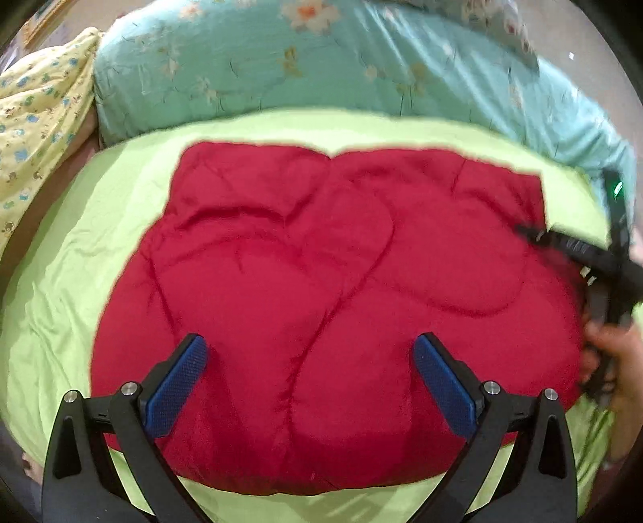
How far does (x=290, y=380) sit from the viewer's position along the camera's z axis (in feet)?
0.366

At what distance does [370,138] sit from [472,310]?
1.271 ft

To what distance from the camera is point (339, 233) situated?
0.162m

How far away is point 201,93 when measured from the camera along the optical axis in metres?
0.409

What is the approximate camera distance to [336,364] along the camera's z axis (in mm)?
115

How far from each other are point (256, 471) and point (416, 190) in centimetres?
23.1

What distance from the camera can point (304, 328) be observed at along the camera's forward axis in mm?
125

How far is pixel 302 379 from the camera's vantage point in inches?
4.41

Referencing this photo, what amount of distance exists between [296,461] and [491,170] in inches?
12.24

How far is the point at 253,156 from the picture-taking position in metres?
0.199

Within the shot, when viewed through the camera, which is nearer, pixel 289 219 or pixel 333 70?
pixel 289 219

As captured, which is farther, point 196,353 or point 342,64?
point 342,64

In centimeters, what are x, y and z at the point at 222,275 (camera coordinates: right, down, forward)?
(-5.2, 0.7, 14.1)

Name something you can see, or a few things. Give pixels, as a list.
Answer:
- lime-green bed sheet [60,282]

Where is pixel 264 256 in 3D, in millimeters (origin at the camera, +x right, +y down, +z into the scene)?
(-28, -4, 149)

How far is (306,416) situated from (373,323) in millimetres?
59

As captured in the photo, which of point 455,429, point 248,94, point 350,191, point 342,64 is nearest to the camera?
point 455,429

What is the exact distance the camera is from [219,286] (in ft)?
0.451
